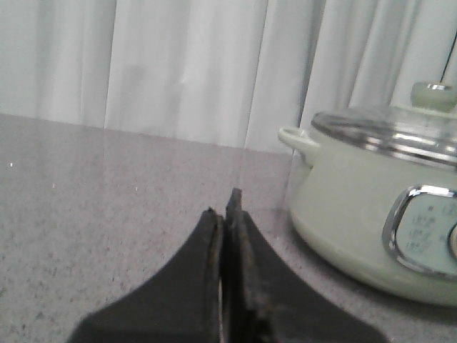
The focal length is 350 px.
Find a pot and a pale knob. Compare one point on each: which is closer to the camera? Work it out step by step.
Pot: at (378, 215), depth ≈ 30.9 cm
Pale knob: at (435, 95), depth ≈ 36.2 cm
Compare the depths: 30.9 < 36.2
Closer to the camera: pot
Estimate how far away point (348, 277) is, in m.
0.354
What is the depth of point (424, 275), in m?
0.298
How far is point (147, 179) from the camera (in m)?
0.534
